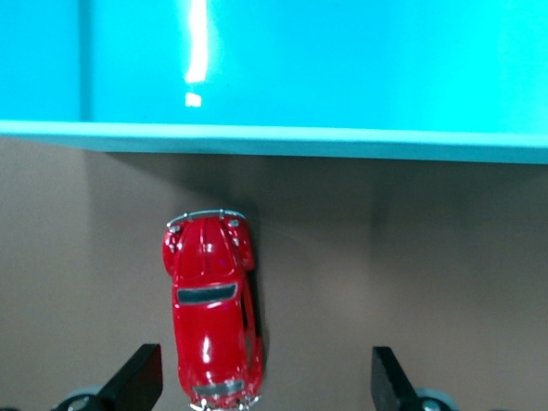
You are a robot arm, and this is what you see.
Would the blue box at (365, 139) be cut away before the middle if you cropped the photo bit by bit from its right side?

yes

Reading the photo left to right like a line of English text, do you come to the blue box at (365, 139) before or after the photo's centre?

after

